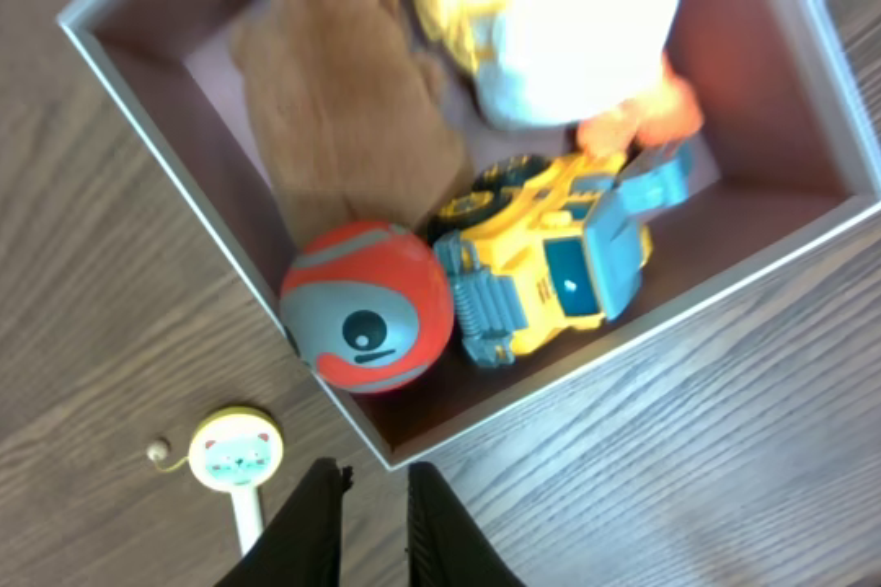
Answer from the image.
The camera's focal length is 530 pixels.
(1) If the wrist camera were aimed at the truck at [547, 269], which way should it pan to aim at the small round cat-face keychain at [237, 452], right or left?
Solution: left
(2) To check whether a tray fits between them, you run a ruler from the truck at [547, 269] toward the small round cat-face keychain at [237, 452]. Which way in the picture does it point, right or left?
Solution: left
